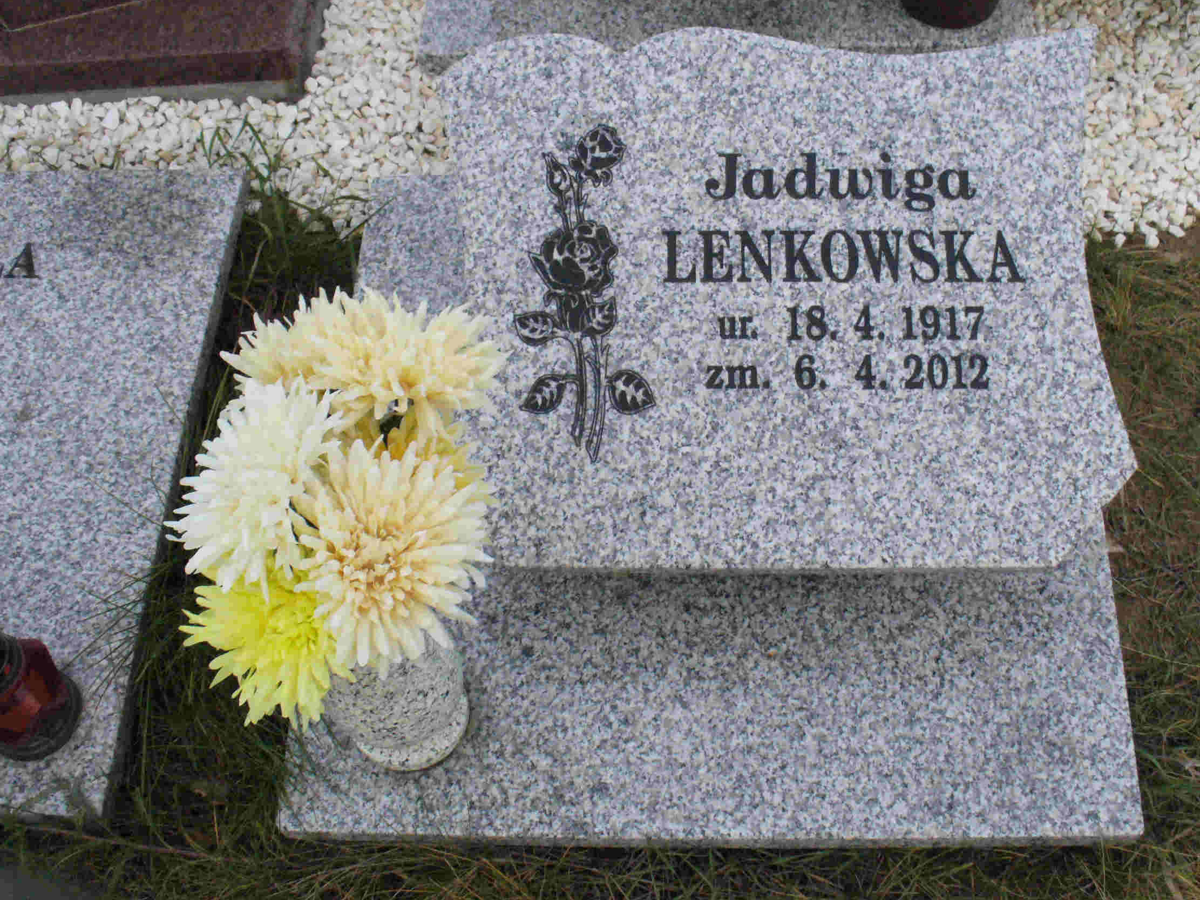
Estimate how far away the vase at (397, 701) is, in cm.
128.4
